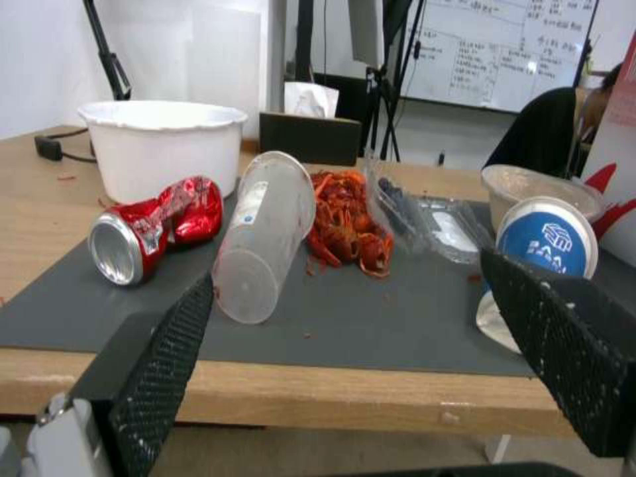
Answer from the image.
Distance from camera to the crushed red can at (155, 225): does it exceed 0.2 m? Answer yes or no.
Yes.
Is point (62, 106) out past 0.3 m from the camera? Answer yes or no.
Yes.
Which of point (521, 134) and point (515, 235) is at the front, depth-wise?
Point (515, 235).
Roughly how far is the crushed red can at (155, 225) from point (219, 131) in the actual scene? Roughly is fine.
Around 0.17 m.
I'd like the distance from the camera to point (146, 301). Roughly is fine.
Around 0.29 m.
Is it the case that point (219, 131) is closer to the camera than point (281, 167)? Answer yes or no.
No.
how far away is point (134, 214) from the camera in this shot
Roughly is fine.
Around 0.30 m.
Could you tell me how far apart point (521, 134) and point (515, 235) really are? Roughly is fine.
Around 1.70 m.
